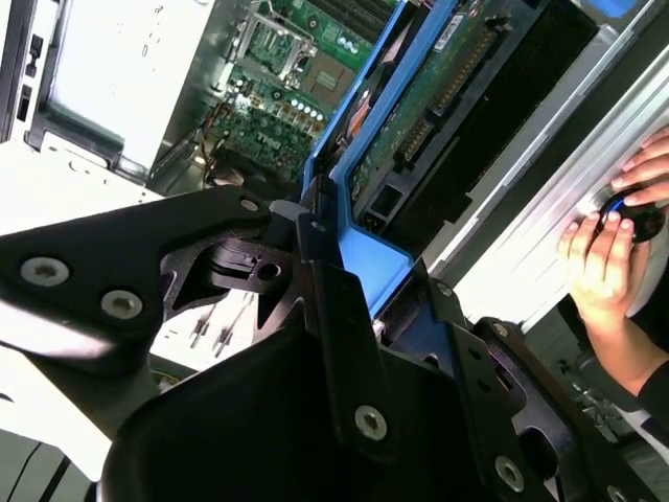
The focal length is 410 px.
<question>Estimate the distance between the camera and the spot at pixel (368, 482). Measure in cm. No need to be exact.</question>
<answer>6 cm</answer>
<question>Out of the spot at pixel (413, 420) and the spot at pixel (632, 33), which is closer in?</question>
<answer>the spot at pixel (413, 420)</answer>
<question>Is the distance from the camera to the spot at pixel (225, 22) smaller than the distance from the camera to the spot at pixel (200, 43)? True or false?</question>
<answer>false</answer>
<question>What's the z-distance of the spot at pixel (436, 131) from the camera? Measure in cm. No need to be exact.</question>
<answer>12 cm</answer>
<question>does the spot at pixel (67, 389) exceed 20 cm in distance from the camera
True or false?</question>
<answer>false</answer>
